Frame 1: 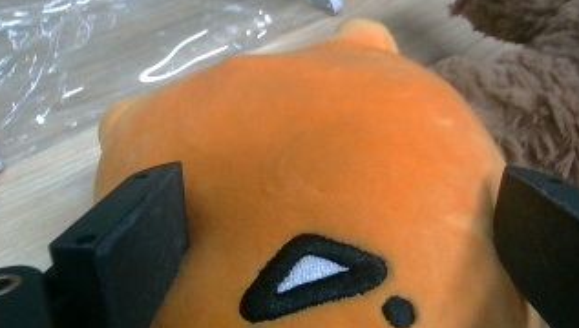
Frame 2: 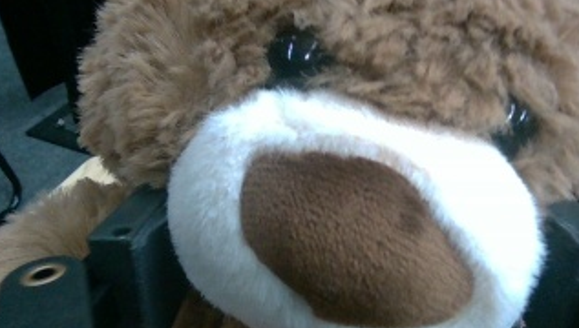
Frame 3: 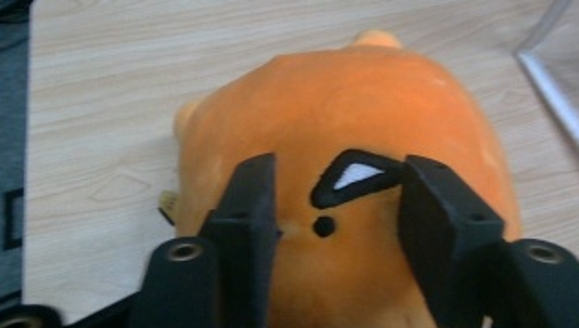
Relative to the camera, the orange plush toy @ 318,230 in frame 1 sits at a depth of 8.6 centimeters.
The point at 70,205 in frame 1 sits 17.9 centimeters from the camera.
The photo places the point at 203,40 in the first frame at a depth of 25.8 centimeters.
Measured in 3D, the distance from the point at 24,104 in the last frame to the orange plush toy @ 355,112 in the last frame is 118.8 centimeters.
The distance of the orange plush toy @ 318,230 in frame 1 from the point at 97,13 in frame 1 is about 23.8 centimeters.
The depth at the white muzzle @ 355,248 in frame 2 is 6.0 centimeters.
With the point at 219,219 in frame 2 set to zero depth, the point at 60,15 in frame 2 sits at 105.1 centimeters.
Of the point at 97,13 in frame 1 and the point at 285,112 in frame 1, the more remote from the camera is the point at 97,13 in frame 1.
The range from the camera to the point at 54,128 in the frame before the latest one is 138.9 centimeters.
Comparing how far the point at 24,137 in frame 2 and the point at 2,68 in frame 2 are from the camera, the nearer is the point at 24,137 in frame 2.
